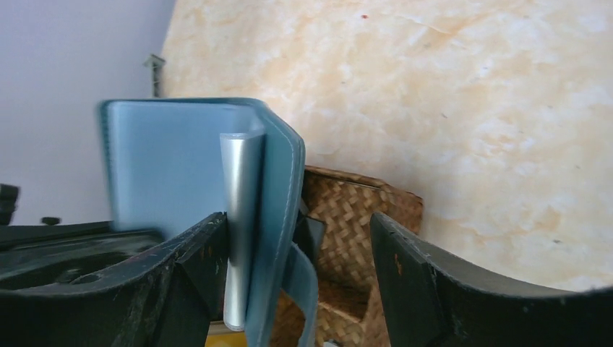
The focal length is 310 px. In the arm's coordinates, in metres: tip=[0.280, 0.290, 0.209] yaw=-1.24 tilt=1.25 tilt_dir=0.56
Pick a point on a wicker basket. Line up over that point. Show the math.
Wicker basket: pixel (343, 195)
Going straight down, the gripper lands at: (298, 218)
Offset right in the picture: about -0.069 m (as if seen from straight overhead; perspective puts the point's pixel right of the landing spot)
Offset up in the picture: about 0.060 m
Picture right, in the arm's axes = (cos(yaw), sin(yaw)) = (cos(-1.24), sin(-1.24)) = (0.325, -0.946)
Picture up, in the arm's axes = (-sin(yaw), cos(yaw)) = (0.946, 0.325)
Move = offset right * picture right + offset up * picture up = -0.069 * (0.325, -0.946) + 0.060 * (0.946, 0.325) = (0.034, 0.085) m
New position = tip + move = (0.280, 0.290) + (0.034, 0.085) = (0.314, 0.375) m
Distance to move = sqrt(0.034^2 + 0.085^2) = 0.092 m
Lined up before the move (within 0.02 m)? 0.092 >= 0.02, so no
